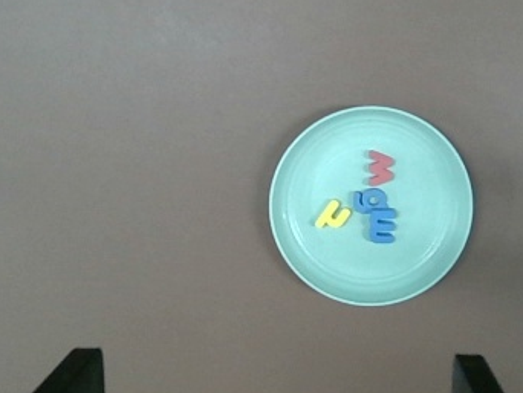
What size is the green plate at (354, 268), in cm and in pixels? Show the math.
Physical size ≈ 20.1 cm
Edge pixels: (269, 206), (473, 206)
Size in pixels = 473 - 269 = 204 px
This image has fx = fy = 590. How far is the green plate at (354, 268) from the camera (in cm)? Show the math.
Distance = focal length × physical size / size in pixels = 590 × 20.1 / 204 = 58.1 cm
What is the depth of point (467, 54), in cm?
59.3
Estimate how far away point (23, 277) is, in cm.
62.6
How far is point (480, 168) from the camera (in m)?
0.604
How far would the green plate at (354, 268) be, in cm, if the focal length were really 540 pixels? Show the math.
Distance = focal length × physical size / size in pixels = 540 × 20.1 / 204 = 53.2 cm
